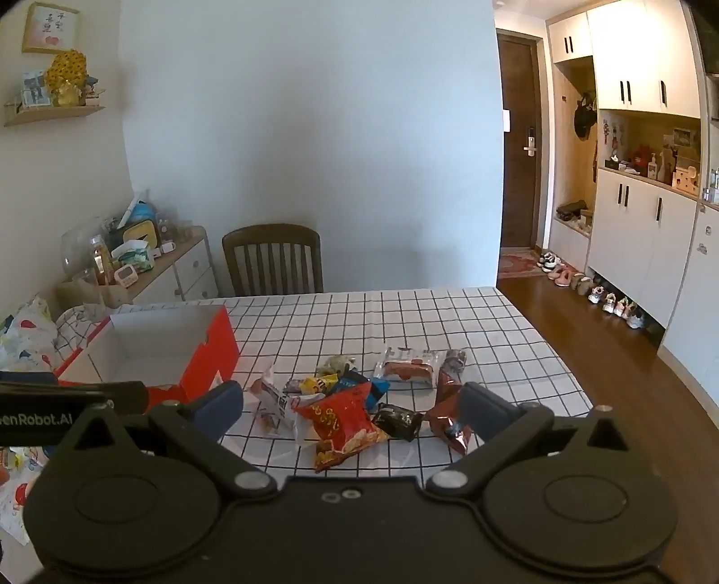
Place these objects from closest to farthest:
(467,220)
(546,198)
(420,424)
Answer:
(420,424) < (467,220) < (546,198)

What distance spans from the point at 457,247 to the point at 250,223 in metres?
0.853

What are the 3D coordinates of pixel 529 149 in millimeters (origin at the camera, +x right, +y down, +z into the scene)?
(1557, -1395, 2430)

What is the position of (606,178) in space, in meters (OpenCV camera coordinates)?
(1.739, -0.882, 1.683)

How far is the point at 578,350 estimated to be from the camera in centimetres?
157.0

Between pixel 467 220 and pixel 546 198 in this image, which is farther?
pixel 546 198

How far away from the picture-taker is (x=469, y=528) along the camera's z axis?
0.044 metres

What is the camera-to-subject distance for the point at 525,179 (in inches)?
100.90

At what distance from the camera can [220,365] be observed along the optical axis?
1.573 ft

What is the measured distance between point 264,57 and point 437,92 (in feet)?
2.151

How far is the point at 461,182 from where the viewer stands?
1.193 meters

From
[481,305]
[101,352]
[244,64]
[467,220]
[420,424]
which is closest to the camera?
[420,424]

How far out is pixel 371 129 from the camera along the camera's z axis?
110.6 cm

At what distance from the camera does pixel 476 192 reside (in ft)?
3.975

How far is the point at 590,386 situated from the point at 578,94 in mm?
2440

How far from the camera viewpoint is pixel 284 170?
1.182 m

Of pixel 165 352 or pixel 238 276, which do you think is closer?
pixel 165 352

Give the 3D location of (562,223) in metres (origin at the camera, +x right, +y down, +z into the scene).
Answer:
(1.760, -0.706, 2.359)

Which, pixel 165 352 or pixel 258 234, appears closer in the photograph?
pixel 165 352

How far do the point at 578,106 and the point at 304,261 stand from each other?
273.7 centimetres

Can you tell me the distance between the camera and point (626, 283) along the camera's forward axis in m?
1.666

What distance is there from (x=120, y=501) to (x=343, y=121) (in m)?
1.270

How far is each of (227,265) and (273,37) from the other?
0.963 m
